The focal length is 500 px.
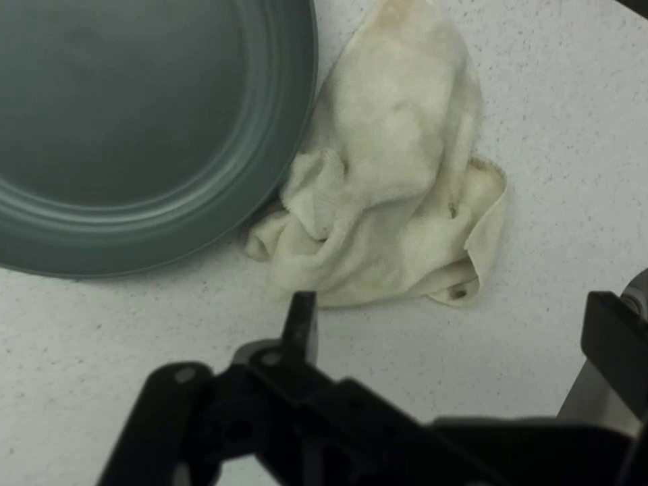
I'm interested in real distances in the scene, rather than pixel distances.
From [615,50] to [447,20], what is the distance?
0.442 ft

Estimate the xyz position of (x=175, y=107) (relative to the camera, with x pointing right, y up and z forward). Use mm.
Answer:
(-88, 81, 301)

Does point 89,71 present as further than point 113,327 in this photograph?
No

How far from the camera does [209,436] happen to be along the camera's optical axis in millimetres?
111

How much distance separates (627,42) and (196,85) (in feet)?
0.993

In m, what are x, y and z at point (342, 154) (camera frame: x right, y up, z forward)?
(0.012, 0.057, 0.320)

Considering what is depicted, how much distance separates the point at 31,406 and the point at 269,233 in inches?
7.94

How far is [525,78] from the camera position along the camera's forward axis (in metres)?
0.340

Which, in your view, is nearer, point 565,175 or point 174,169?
point 174,169

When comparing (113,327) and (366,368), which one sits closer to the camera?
(113,327)

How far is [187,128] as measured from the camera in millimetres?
305

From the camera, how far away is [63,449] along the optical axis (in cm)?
35.9

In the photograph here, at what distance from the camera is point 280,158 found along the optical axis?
29.4 centimetres

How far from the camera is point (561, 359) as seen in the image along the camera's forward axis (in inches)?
16.76

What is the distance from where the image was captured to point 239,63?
0.983 ft

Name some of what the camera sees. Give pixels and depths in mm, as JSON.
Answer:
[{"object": "plate", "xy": [88, 101], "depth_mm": 292}, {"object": "cloth", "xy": [391, 182], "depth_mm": 301}]

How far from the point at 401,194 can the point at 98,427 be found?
267 millimetres

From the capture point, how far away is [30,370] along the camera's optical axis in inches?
13.27
